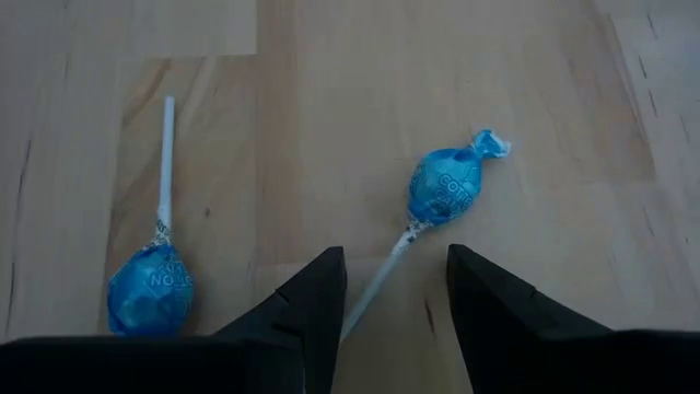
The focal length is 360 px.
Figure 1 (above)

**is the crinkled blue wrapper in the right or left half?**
Left.

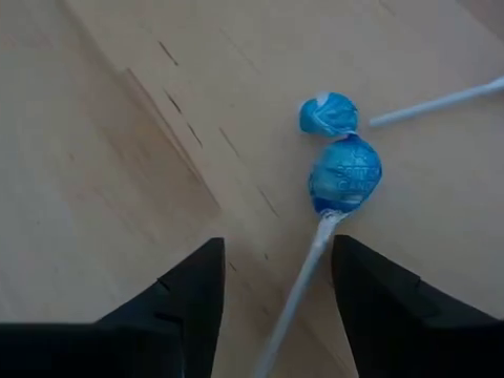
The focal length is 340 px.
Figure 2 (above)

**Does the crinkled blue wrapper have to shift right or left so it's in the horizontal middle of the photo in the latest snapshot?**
Left.

